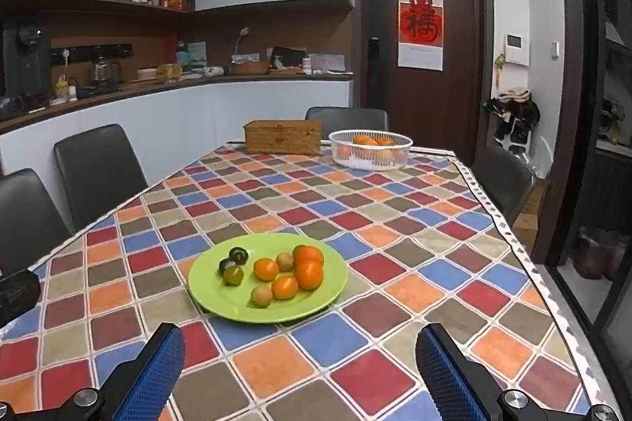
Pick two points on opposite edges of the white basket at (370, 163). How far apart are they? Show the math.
Real span: about 23.8 cm
Edges: (330, 150), (409, 150)
Span in pixels = 409 - 330 = 79 px
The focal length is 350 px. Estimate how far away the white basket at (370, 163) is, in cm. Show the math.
Depth = focal length * real span / span in pixels = 350 * 23.8 / 79 = 105.4 cm
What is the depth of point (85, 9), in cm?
126.7
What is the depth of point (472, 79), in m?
2.174
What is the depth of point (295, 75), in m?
2.048
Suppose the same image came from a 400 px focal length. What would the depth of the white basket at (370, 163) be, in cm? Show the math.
Depth = focal length * real span / span in pixels = 400 * 23.8 / 79 = 120.5 cm
